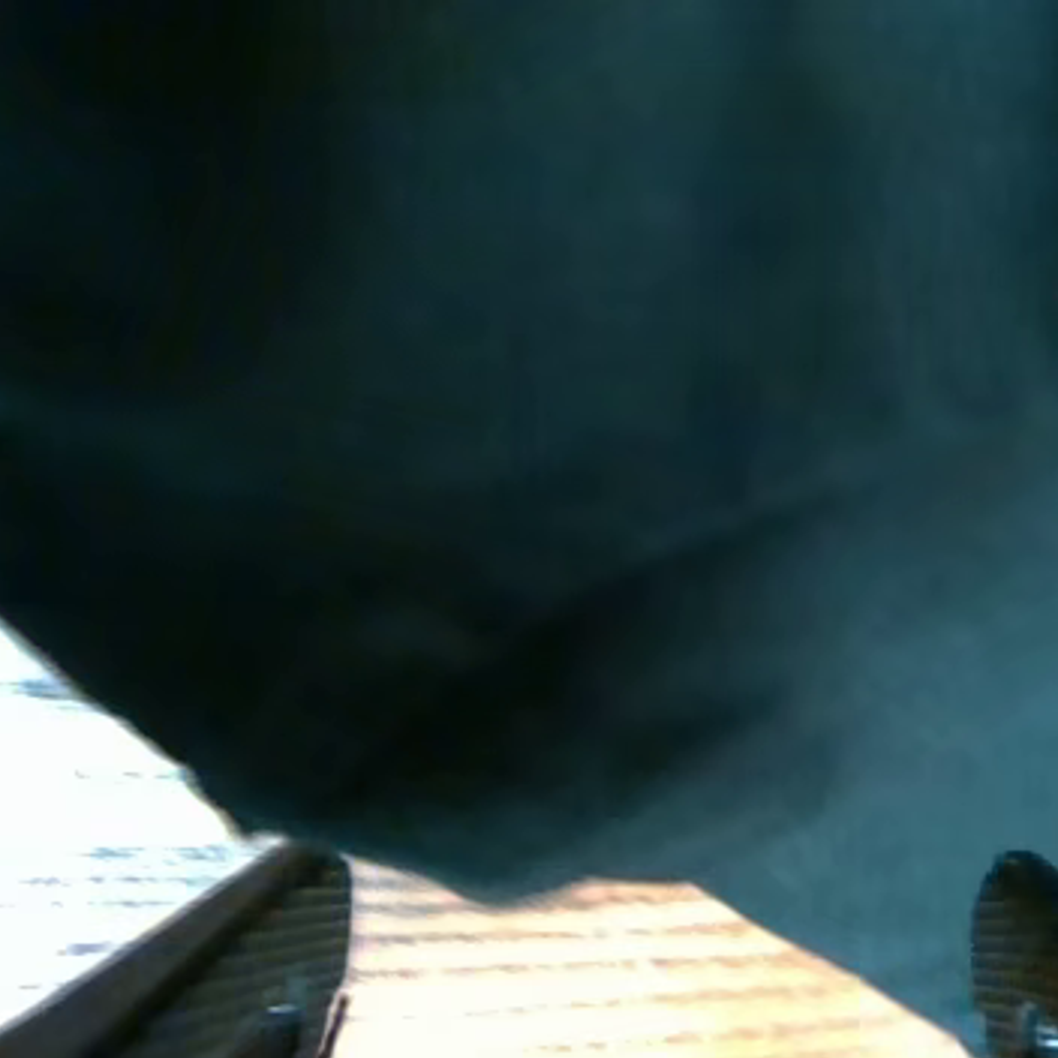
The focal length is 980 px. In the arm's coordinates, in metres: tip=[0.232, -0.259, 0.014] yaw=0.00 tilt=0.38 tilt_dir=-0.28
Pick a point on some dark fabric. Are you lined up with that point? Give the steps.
Dark fabric: at (776, 449)
Where the gripper would land: (589, 728)
Error right in the picture ≈ 0.022 m
Error up in the picture ≈ 0.032 m
Picture right, in the arm's axes = (cos(yaw), sin(yaw)) = (cos(0.00), sin(0.00)) = (1.000, 0.000)
Picture up, in the arm's axes = (-sin(yaw), cos(yaw)) = (0.000, 1.000)
Move = error right × picture right + error up × picture up = 0.022 × (1.000, 0.000) + 0.032 × (0.000, 1.000) = (0.022, 0.032) m
Goal = tip + move = (0.232, -0.259) + (0.022, 0.032) = (0.254, -0.227) m
Distance to move = √(0.022² + 0.032²) = 0.039 m
Lined up (within 0.02 m)? 0.039 ≥ 0.02, so no
